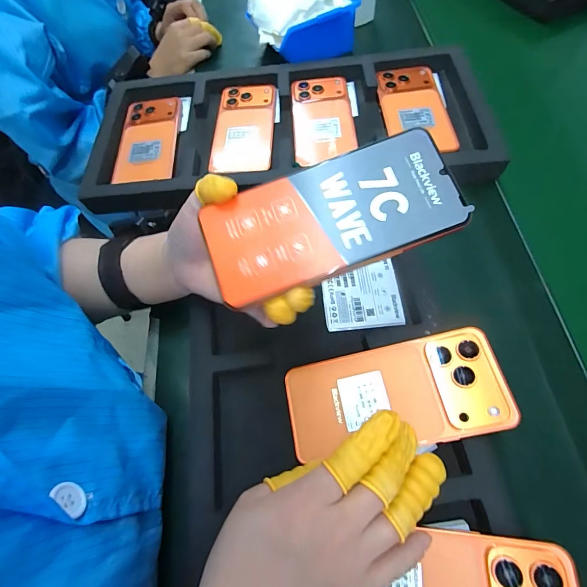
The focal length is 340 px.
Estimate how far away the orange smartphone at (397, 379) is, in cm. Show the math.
Opposite edges: (291, 421), (503, 374)
Physical size parallel to the image plane ≈ 16.9 cm
Size in the image = √((503 − 291)² + (421 − 374)²) = 217 px
Depth = focal length × physical size ÷ size in the image = 340 × 16.9 ÷ 217 = 26.5 cm
